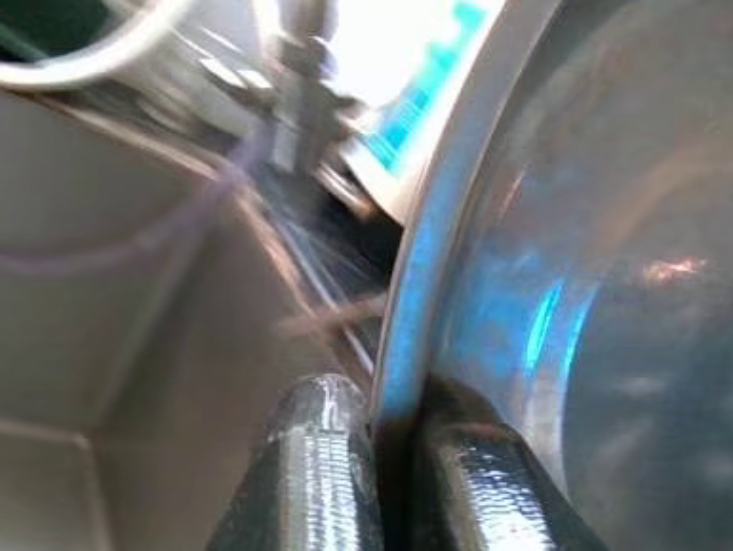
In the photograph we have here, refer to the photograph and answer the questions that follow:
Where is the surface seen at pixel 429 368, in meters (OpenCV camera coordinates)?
(0.007, 0.010, 0.081)

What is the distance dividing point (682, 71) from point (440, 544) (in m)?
0.09

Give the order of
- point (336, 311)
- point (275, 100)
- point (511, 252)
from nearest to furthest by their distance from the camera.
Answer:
point (511, 252), point (275, 100), point (336, 311)

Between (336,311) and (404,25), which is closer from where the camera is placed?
(336,311)

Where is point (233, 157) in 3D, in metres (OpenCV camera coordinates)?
(-0.081, -0.071, 0.462)

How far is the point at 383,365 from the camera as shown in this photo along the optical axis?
0.08m

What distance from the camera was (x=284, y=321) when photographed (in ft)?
1.22

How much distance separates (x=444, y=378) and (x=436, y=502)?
0.02m

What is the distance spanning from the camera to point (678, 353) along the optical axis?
135mm

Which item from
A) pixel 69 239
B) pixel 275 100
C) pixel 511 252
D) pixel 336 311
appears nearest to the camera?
pixel 511 252

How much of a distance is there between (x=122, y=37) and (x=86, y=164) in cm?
7.2

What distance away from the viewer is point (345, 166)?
472 mm

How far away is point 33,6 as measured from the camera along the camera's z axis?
1.350ft

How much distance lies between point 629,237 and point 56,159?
360 mm

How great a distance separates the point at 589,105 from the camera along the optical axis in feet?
0.39

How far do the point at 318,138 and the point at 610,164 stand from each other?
0.21 m

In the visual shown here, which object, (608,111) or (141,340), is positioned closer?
(608,111)

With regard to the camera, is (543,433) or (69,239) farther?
(69,239)

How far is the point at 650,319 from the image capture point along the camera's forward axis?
132 millimetres

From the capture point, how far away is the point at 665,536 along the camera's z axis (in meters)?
0.14

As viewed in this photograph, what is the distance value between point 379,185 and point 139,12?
6.64 inches

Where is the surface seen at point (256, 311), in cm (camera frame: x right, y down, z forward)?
(-5.8, 1.9, 39.5)

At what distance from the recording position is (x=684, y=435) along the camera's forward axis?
0.14 m
